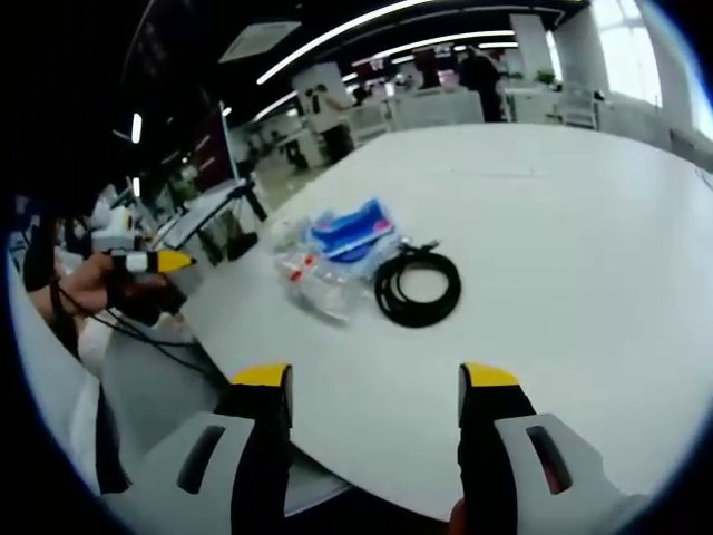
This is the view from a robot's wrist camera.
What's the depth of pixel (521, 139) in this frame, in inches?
It's 22.5in away.

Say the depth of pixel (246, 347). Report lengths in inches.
Its depth is about 11.7in.

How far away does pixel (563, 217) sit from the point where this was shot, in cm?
27.9cm, roughly.

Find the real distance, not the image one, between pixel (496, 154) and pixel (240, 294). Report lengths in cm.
approx 70.3cm

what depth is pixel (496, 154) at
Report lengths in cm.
Around 52.5cm.

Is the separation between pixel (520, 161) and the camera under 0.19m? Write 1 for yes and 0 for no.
0

